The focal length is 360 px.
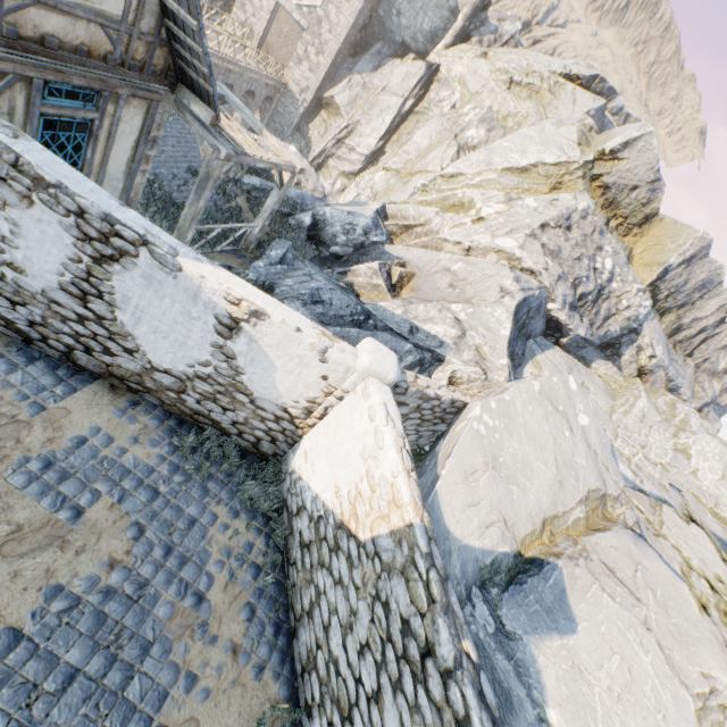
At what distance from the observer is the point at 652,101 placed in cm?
7112

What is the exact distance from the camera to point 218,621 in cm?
505

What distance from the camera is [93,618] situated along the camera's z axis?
14.2 feet

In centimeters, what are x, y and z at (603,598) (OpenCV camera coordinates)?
(329, 322, 498)

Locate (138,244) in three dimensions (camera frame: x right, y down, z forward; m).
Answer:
(-2.84, -1.50, 4.59)

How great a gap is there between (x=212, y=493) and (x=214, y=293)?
3.36m

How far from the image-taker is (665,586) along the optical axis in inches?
214

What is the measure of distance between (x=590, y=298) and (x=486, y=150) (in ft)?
39.9

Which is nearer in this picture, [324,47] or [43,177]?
[43,177]

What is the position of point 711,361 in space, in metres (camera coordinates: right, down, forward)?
(21.76, -0.11, 22.72)

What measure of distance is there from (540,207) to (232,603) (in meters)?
15.6

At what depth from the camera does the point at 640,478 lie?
9.23 metres

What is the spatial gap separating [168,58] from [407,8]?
3375cm

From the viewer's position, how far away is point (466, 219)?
46.1 feet

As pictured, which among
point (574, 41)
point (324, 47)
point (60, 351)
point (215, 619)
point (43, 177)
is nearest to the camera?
point (43, 177)

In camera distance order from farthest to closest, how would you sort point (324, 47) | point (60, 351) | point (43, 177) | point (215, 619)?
point (324, 47) > point (60, 351) > point (215, 619) > point (43, 177)

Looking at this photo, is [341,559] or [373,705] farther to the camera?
[341,559]

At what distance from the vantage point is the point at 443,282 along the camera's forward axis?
11734mm

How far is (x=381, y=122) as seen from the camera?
29422 millimetres

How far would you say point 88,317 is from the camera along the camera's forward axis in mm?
5324

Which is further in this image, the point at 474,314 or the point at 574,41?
the point at 574,41

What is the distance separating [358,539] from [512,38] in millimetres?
39647

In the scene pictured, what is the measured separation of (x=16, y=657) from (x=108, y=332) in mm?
3925
